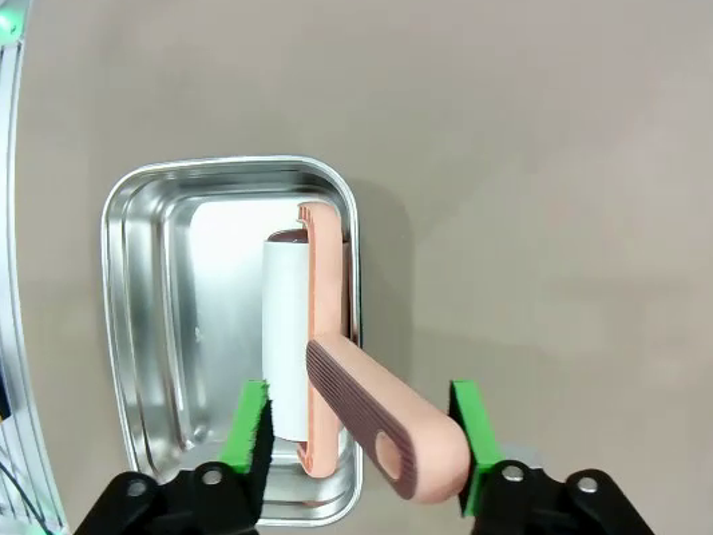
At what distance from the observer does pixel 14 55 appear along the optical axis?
415 millimetres

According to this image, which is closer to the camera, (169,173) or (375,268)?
(169,173)

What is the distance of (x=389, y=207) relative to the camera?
0.265 meters

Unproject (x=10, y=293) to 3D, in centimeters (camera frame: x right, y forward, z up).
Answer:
(-38.3, 44.0, -2.4)

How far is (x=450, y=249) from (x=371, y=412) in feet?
0.478

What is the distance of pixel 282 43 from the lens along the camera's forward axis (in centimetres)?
26.0

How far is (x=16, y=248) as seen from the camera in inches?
11.06

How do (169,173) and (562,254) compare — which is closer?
(169,173)

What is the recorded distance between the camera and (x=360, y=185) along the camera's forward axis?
26.5 cm

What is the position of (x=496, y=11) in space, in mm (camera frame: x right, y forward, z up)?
(81, 250, 152)

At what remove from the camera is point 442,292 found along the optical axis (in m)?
0.267

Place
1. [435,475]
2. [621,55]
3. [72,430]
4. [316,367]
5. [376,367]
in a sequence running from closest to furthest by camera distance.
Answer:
[435,475]
[376,367]
[316,367]
[621,55]
[72,430]

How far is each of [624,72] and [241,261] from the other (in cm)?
25.7

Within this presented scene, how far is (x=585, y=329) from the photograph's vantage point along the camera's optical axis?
0.264 metres

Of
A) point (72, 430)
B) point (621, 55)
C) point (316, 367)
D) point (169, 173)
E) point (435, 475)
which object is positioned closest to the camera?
point (435, 475)

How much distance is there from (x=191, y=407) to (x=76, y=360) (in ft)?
0.295

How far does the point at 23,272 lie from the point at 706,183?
459 mm

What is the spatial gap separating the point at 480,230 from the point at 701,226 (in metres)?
0.150

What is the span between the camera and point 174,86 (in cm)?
26.5

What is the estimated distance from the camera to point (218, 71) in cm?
26.3

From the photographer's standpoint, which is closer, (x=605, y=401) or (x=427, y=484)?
(x=427, y=484)

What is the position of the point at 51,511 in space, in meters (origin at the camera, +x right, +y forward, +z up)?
(-0.385, 0.466, -0.299)

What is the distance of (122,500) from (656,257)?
0.294m
